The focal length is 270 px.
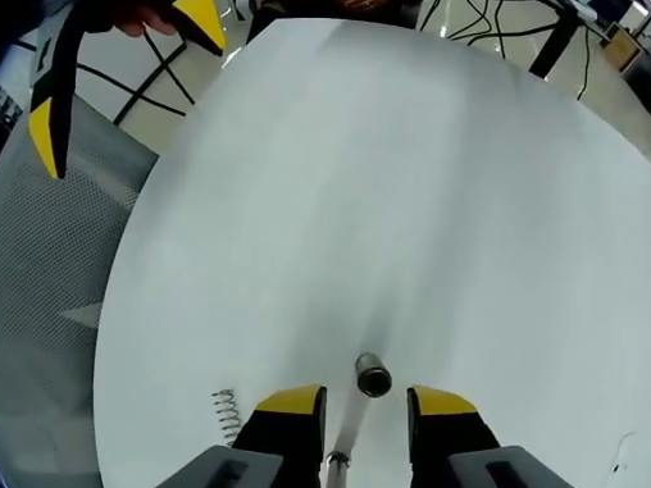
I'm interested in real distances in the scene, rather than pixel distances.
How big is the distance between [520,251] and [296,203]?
0.178 metres

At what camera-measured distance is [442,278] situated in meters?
0.172

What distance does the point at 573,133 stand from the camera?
208 millimetres

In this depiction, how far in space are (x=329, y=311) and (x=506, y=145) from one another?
220mm

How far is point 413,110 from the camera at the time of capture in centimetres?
22.0

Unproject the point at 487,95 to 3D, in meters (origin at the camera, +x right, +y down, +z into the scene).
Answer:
(0.168, -0.170, 0.226)

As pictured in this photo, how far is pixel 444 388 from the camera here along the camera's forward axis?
149 millimetres

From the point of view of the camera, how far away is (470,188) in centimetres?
19.1

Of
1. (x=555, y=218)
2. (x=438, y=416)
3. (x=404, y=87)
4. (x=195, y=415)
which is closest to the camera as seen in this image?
(x=438, y=416)

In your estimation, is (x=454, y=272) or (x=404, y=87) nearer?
(x=454, y=272)

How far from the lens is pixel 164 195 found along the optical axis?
0.216 metres

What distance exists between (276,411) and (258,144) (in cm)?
20.5

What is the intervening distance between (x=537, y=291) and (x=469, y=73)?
252mm

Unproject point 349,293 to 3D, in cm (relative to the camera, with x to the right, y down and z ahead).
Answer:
(1.5, 3.3, 17.5)

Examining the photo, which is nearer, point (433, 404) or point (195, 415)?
point (433, 404)

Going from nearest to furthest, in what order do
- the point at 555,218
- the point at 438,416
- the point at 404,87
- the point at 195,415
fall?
the point at 438,416 → the point at 195,415 → the point at 555,218 → the point at 404,87

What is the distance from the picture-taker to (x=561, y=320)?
151 millimetres

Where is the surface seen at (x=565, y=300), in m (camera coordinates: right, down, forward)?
(0.197, 0.042, 0.156)

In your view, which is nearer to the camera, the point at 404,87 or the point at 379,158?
the point at 379,158

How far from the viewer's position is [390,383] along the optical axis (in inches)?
4.11

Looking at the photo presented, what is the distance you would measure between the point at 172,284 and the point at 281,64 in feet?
0.825

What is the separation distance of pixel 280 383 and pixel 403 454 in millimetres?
98

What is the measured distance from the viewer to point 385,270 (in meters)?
0.178
